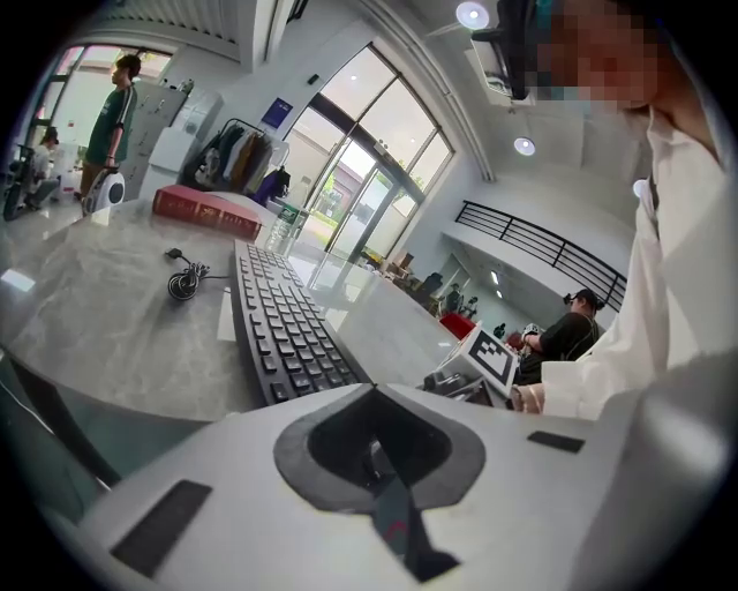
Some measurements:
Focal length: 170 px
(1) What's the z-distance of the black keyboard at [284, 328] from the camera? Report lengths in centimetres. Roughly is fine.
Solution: 19
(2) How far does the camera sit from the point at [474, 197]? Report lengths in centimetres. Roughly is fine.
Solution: 457
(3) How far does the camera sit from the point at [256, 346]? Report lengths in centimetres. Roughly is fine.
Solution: 15
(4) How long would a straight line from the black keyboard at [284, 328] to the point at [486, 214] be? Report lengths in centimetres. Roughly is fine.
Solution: 588
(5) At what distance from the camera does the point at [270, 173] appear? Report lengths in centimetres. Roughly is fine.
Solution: 200
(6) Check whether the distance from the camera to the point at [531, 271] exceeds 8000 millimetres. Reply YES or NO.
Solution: NO
